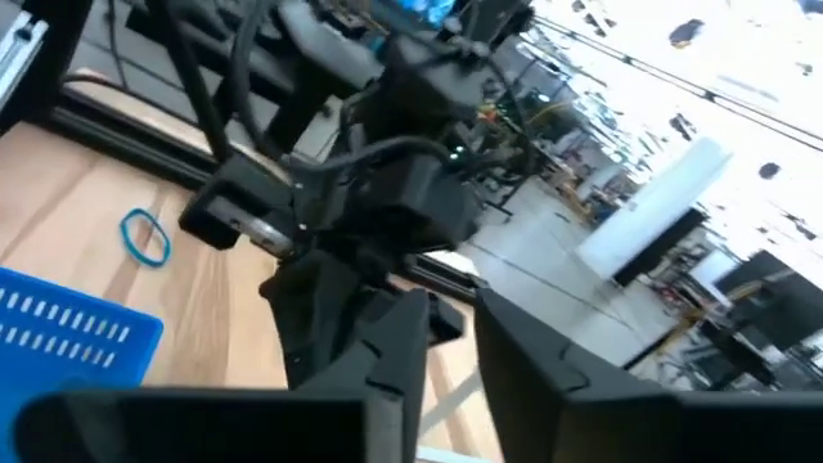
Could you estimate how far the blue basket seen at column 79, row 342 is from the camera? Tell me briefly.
Around 28.3 cm.
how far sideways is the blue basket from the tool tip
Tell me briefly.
My estimate is 23.9 cm left.
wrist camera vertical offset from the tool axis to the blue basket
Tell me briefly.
That's 11.4 cm down, gripper frame.
